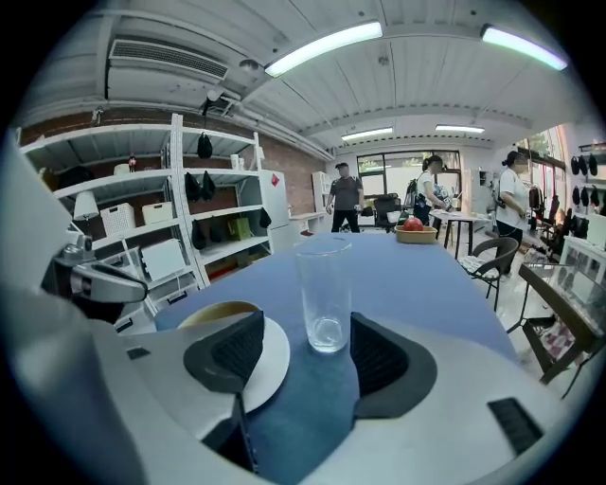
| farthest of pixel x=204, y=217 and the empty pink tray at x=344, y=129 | Not in the image |
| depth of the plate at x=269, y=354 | 15 cm |
